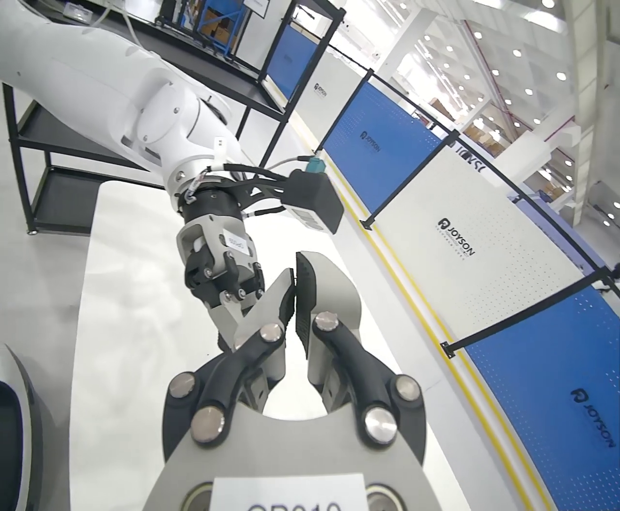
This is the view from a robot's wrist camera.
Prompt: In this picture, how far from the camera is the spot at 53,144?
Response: The distance between the lens and the spot at 53,144 is 0.56 m.

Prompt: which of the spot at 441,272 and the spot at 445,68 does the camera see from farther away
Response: Between the spot at 441,272 and the spot at 445,68, the object deeper in the scene is the spot at 445,68.

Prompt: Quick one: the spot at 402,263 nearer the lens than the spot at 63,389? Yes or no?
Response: no

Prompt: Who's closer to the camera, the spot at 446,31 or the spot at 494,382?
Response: Looking at the spot at 446,31 and the spot at 494,382, the camera sits closer to the spot at 494,382.

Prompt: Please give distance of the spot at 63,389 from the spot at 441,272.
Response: Between the spot at 63,389 and the spot at 441,272, the distance is 1.77 m.

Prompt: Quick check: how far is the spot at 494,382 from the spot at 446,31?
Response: Measured point to point, the spot at 494,382 and the spot at 446,31 are 4.35 m apart.

